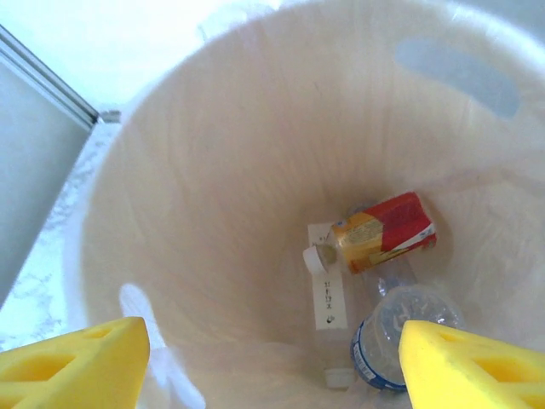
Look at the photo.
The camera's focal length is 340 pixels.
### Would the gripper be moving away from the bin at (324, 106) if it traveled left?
yes

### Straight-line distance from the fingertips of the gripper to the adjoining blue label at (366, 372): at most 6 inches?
no

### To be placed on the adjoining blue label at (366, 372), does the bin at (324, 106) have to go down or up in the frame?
down

